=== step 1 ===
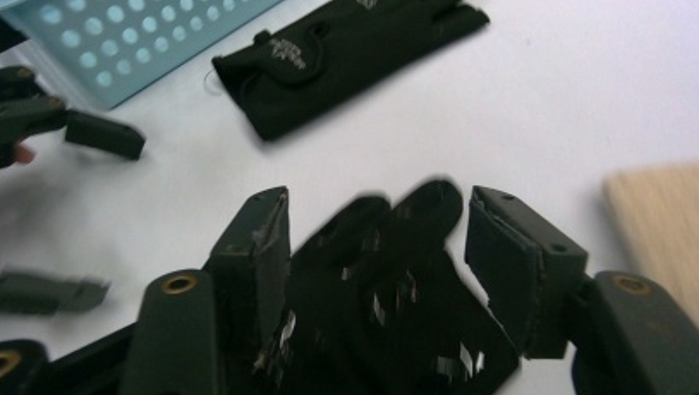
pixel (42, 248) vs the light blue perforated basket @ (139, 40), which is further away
The light blue perforated basket @ (139, 40)

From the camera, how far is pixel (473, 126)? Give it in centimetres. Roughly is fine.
21 cm

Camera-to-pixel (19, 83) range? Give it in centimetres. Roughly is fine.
20 cm

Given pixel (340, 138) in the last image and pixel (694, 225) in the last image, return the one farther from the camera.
Pixel (340, 138) in the last image

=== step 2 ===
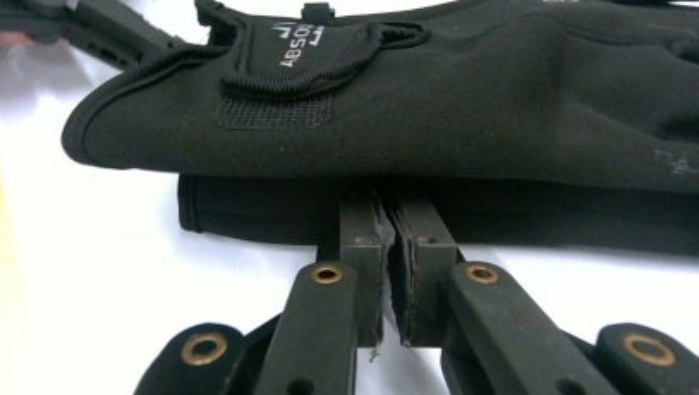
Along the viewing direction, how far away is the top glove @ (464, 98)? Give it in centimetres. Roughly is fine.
9 cm

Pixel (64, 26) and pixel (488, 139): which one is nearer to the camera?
Pixel (488, 139)

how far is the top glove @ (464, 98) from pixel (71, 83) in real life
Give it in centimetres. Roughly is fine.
18 cm

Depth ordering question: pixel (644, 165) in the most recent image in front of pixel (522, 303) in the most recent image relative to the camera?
No

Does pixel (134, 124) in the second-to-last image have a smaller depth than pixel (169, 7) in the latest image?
No

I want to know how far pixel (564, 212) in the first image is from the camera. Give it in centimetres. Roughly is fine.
18 cm

